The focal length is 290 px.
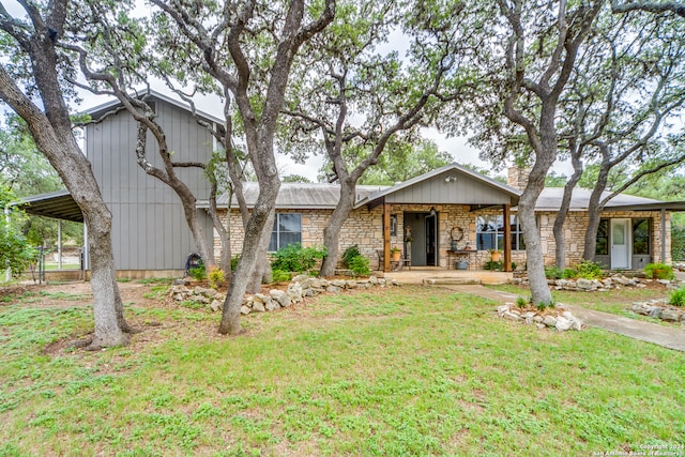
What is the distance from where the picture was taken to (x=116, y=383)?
10.0 ft

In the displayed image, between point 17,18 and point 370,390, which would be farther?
point 17,18

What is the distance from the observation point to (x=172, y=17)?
22.0 ft

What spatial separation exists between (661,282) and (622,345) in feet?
25.7

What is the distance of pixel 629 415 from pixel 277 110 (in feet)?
17.5

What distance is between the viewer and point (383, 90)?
9.41 m

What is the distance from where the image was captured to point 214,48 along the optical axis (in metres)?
6.21

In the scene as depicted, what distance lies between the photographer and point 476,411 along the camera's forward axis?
8.46 feet

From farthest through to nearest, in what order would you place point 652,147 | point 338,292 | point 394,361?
point 652,147
point 338,292
point 394,361

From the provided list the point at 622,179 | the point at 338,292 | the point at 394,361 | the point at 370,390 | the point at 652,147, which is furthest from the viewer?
the point at 622,179

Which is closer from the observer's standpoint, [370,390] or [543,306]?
[370,390]

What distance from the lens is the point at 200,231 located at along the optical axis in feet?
25.9

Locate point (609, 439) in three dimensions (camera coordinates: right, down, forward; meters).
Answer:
(2.09, 1.65, 2.24)

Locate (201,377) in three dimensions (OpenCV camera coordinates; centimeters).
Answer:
(-157, 166, 319)

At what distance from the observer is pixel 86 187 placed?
3.84 metres

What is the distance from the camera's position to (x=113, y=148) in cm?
1023

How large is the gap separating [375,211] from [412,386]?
28.1 feet

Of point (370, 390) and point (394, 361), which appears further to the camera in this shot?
point (394, 361)

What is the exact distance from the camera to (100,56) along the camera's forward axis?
25.0 ft

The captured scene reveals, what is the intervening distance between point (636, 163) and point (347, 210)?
1176 centimetres

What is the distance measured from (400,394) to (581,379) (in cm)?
206

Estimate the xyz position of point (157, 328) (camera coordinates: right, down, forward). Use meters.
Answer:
(-3.15, 1.70, 4.88)

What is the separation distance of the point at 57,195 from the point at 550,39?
1539 cm
